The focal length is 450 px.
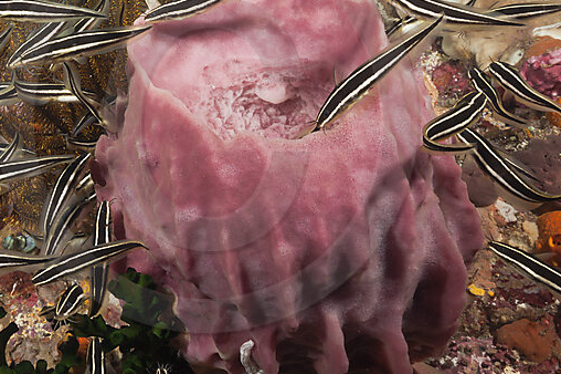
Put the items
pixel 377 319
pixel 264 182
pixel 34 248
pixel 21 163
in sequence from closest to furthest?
pixel 264 182 < pixel 377 319 < pixel 21 163 < pixel 34 248

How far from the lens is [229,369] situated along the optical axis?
7.40 feet

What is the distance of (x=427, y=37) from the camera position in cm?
196

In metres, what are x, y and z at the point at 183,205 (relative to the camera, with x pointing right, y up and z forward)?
(-0.42, -0.07, 1.92)

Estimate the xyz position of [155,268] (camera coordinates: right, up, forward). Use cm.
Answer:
(-64, -39, 230)

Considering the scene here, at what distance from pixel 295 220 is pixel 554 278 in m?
1.53

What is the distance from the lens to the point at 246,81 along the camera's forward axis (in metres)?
2.37

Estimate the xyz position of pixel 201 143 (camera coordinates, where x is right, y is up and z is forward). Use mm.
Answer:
(-331, 183, 1814)

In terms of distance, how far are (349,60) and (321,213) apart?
823 mm

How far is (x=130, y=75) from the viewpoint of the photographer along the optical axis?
7.26 ft

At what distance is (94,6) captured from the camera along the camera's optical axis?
3.57 meters

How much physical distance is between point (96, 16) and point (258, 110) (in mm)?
1101

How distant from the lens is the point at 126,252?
2222 millimetres

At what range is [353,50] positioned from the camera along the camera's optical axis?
87.6 inches

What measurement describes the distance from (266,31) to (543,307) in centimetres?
272

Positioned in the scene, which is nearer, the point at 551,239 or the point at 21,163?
the point at 21,163

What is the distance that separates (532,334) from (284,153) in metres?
2.52

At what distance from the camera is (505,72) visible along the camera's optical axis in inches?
117

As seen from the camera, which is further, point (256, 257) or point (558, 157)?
point (558, 157)

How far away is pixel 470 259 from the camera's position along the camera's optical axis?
2.69m

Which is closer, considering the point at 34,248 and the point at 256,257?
the point at 256,257

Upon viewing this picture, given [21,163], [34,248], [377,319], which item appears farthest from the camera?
[34,248]

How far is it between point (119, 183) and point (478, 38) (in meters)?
4.69
